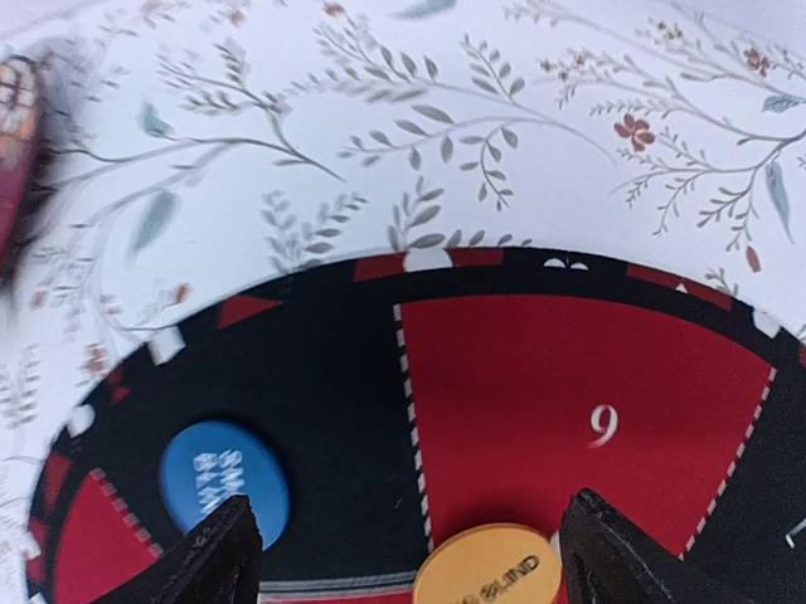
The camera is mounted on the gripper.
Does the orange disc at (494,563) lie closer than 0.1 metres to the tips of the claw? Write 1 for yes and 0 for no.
1
